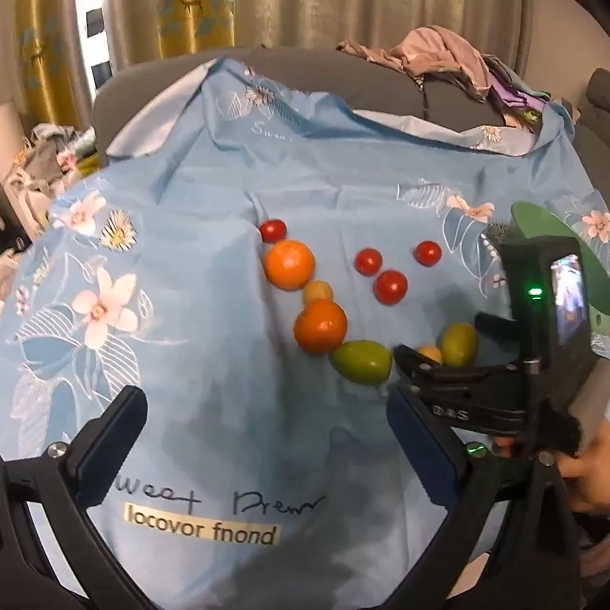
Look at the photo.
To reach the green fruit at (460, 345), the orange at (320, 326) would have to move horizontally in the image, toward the right.
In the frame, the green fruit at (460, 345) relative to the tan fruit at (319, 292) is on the right.
